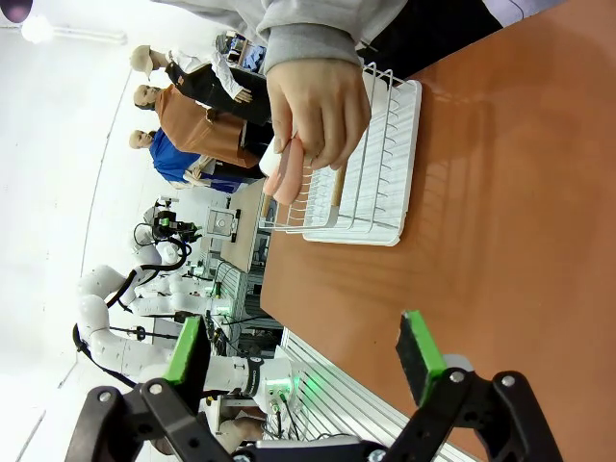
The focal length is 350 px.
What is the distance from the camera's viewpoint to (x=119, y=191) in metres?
5.10

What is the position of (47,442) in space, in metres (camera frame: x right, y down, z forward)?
(-2.828, 2.218, 2.516)

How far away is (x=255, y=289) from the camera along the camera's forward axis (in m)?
2.21

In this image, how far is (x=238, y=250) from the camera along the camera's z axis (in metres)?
2.46

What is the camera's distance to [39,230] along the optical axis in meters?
4.45

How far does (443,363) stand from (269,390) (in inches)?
41.56

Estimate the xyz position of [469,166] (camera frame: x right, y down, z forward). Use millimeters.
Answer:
(234, -103, 466)

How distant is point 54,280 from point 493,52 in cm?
613.0

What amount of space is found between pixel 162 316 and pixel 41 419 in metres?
2.84

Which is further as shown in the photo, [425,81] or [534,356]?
[425,81]

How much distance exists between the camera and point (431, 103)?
0.57 m

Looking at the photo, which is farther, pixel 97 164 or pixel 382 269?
pixel 97 164

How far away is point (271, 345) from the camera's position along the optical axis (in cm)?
253.0

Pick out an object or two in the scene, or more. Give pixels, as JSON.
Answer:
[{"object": "roller", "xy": [286, 175]}]

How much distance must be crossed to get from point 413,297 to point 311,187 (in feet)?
1.85

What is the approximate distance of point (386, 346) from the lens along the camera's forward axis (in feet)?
1.85

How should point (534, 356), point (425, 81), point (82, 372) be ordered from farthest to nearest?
point (82, 372), point (425, 81), point (534, 356)

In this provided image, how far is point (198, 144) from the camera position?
7.958 ft
